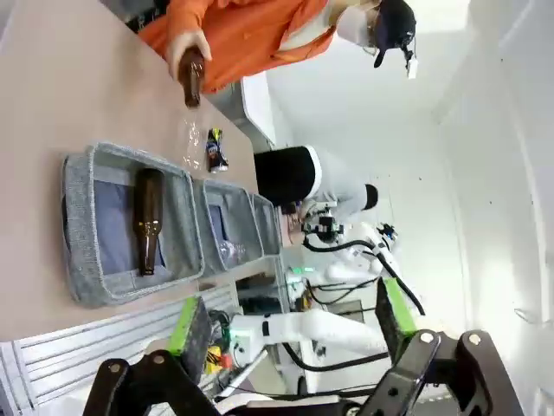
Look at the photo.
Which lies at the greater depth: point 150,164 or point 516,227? Point 516,227.
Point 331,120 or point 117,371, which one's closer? Point 117,371.
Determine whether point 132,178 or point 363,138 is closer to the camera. Point 132,178.
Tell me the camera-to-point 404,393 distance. 7.1 centimetres.
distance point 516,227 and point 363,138 219.8 centimetres.
